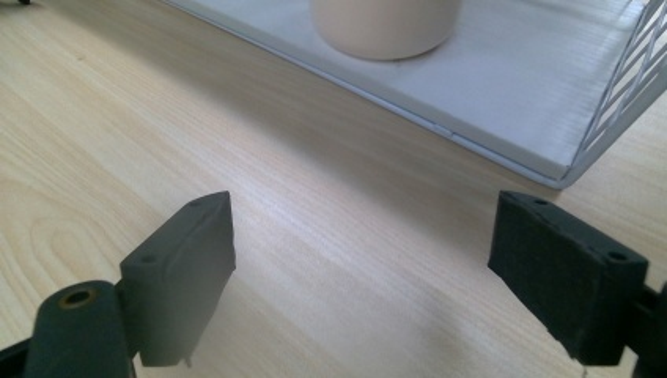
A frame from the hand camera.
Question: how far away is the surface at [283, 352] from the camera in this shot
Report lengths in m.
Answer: Somewhere near 0.122 meters.

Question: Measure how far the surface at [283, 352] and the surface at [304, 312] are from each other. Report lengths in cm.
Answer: 1.5 centimeters or so.

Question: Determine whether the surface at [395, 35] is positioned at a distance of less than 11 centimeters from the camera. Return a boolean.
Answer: False

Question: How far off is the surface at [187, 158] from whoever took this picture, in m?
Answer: Roughly 0.173 meters.

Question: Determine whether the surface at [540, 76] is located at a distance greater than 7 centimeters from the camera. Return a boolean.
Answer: True

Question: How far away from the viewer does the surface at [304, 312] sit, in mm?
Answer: Roughly 129 millimeters from the viewpoint.

